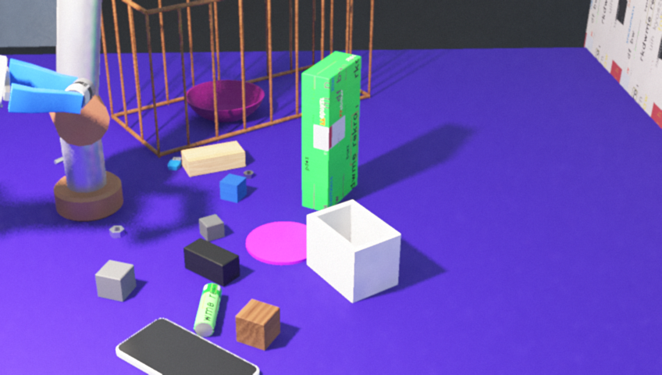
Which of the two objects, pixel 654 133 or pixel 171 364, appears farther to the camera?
pixel 654 133

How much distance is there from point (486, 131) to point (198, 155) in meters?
0.457

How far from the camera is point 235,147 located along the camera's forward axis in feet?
4.214

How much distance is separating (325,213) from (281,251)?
0.084m

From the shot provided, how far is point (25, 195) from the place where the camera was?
1206 mm

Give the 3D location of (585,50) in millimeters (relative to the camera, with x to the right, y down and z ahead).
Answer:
(495, -266, 1731)

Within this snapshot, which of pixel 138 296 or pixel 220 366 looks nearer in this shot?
pixel 220 366

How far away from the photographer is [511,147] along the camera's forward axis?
53.40 inches

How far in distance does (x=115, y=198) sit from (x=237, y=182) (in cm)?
16.1

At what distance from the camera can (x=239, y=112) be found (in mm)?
1383

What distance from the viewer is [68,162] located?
3.703 feet

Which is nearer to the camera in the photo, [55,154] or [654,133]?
[55,154]

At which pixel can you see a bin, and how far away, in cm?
[347,260], 98.8 cm

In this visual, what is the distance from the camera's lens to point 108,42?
3649mm

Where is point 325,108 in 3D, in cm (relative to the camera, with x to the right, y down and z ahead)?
(-0.7, -9.8, 110.6)

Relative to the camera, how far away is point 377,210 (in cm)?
118.5

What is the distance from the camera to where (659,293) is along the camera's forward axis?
1.030 m

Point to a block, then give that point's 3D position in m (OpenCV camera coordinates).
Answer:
[211,262], at (-0.136, 0.085, 1.022)

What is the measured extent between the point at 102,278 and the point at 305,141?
1.025ft
